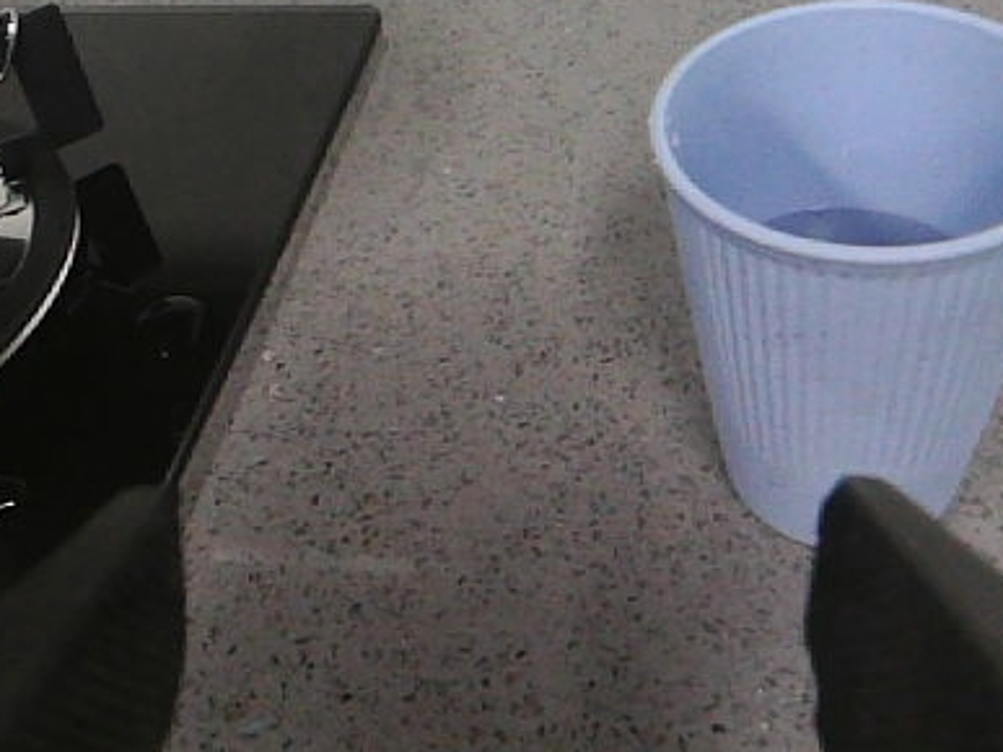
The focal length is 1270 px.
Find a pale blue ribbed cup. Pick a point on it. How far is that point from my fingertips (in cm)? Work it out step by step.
Where the fingertips would meet: pixel (520, 574), depth ≈ 11.7 cm
Pale blue ribbed cup: pixel (913, 141), depth ≈ 28.1 cm
Forward = object depth - fingertip depth = 28.1 - 11.7 = 16.4 cm
Right of the fingertips ≈ 8.8 cm
Down from the fingertips ≈ -5.1 cm
Straight-line distance = √(forward² + right² + down²) = √(16.4² + 8.8² + (-5.1)²) = 19.3 cm
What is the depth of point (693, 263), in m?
0.25
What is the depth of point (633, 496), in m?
0.31
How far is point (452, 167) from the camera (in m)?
0.42
